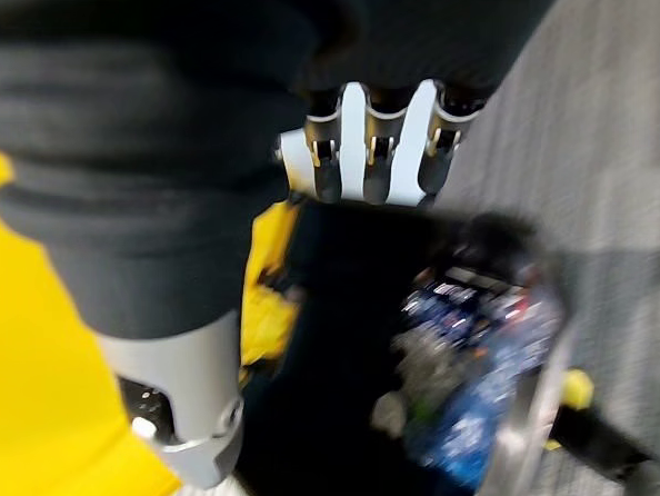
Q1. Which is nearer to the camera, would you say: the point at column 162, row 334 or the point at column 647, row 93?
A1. the point at column 162, row 334

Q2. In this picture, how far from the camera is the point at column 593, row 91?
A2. 611 mm

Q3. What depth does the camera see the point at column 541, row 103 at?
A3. 654 mm

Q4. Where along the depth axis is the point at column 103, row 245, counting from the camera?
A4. 47 mm

